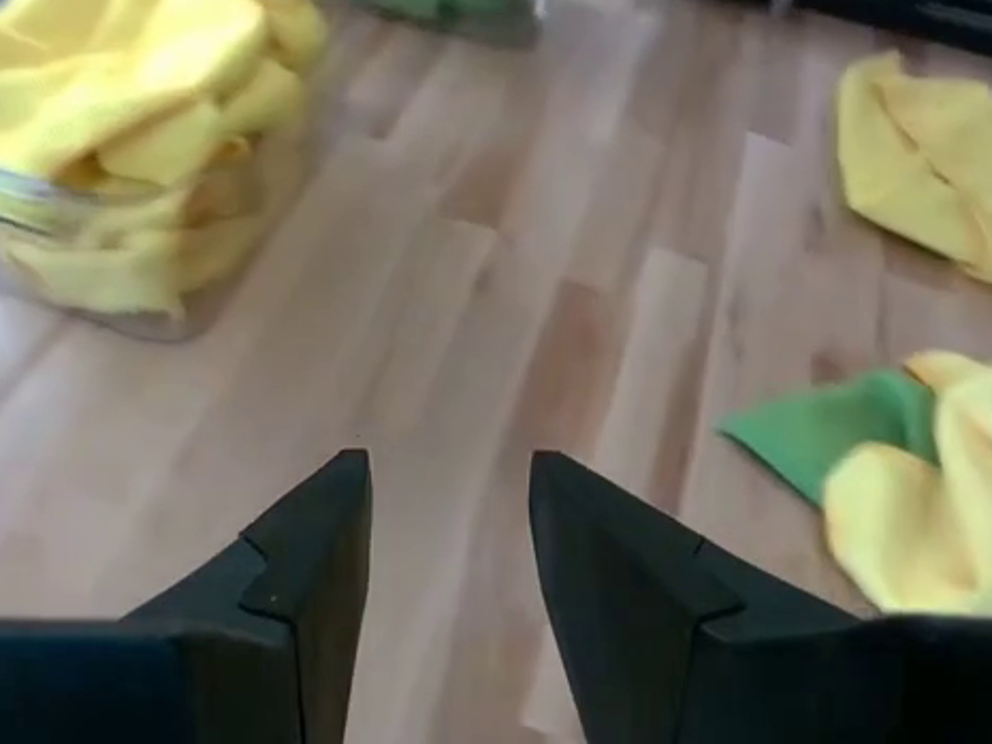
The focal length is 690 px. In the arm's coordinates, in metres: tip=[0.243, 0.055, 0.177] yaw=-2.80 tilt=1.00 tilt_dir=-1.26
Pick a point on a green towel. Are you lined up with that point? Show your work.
Green towel: pixel (871, 410)
Where the gripper would land, going straight down: (395, 718)
Offset right in the image ≈ 0.236 m
Offset up in the image ≈ 0.137 m
Image right, in the arm's axes = (cos(yaw), sin(yaw)) = (cos(-2.80), sin(-2.80)) = (-0.942, -0.335)
Image up, in the arm's axes = (-sin(yaw), cos(yaw)) = (0.335, -0.942)
Move = offset right · image right + offset up · image up = 0.236 · (-0.942, -0.335) + 0.137 · (0.335, -0.942) = (-0.176, -0.208) m
Target = tip + move = (0.243, 0.055) + (-0.176, -0.208) = (0.067, -0.153) m
Length of the move = √((-0.176)² + (-0.208)²) = 0.272 m
Lined up (within 0.02 m)? 0.272 ≥ 0.02, so no
